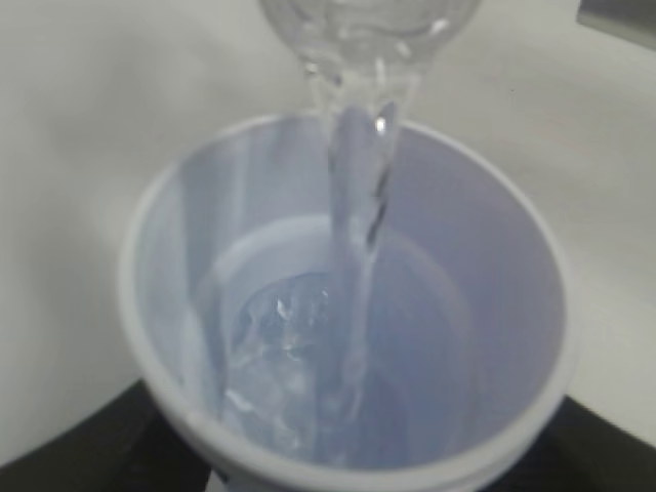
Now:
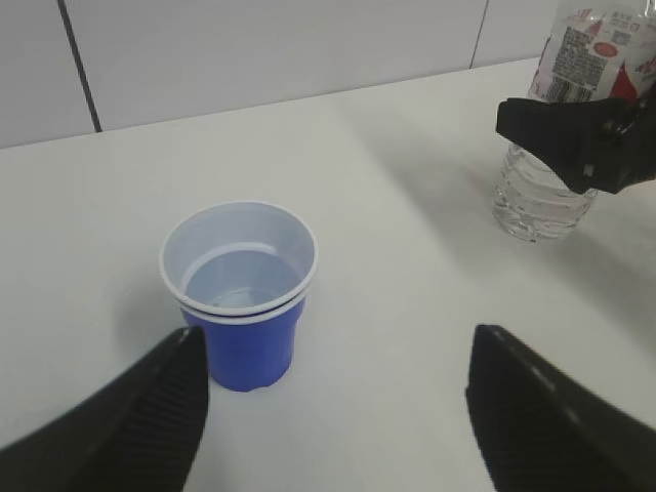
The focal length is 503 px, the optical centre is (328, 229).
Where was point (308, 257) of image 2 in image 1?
moved
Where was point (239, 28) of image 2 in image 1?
out of view
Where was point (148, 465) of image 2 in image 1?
on the gripper
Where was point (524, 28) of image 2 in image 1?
out of view
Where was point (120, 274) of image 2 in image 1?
out of view
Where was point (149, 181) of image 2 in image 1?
out of view
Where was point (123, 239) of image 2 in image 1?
out of view
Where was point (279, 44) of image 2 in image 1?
out of view
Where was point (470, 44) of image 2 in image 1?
out of view
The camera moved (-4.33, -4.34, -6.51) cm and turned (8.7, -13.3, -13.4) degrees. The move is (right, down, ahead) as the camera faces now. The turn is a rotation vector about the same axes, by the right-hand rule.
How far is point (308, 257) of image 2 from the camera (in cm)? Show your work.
Same point in image 1: it moved, so can't triangulate
Depth ≈ 25.3 cm
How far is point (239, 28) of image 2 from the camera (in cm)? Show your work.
Same point in image 1: out of view, so can't triangulate
Depth ≈ 42.5 cm
